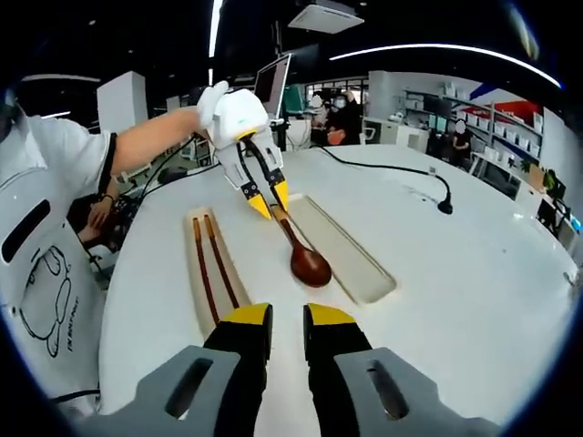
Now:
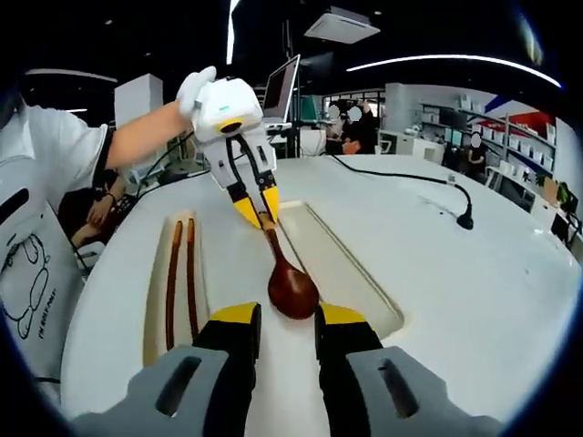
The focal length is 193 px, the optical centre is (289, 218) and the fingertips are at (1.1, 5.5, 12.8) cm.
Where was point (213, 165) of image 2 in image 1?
[228, 168]
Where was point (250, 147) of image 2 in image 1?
[260, 150]
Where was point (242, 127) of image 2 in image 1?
[254, 134]
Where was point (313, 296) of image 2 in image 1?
[327, 270]
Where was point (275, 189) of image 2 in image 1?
[284, 184]
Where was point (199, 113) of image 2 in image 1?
[218, 125]
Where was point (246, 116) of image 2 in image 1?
[260, 126]
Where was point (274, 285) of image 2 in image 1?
[297, 264]
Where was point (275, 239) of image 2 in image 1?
[289, 227]
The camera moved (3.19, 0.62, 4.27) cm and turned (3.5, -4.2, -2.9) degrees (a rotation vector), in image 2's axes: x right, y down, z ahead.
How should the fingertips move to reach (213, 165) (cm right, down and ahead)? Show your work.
Same point in image 1: (228, 168)
Lens distortion: too large to triangulate
Estimated depth: about 21.6 cm
Right of the camera: about -9.2 cm
Down from the camera: about -6.5 cm
Offset = (right, down, depth) - fingertips = (-9.2, -6.5, 21.6) - (1.1, 5.5, 12.8) = (-10.3, -12.0, 8.8) cm
Between the fingers? no
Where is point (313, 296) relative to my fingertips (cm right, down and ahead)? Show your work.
Same point in image 1: (327, 270)
Lens distortion: small
With the camera's turn undone = (327, 270) rotated by (-3.5, 4.2, 2.9) degrees = (340, 286)
Shift in x = 340 - 313 = 27 px
Pixels from centre = 340 - 289 = 51 px
Depth = (focal length * move right - pixels from centre * move ahead) / shift = (193 * 3.19 - 51 * 4.27) / 27 = (615.67 - 217.77) / 27 = 397.9 / 27 = 14.7 cm
Right of the camera: about 2.0 cm
Down from the camera: about 6.4 cm
Offset = (right, down, depth) - fingertips = (2.0, 6.4, 14.7) - (1.1, 5.5, 12.8) = (0.9, 0.9, 1.9) cm
Between the fingers? no
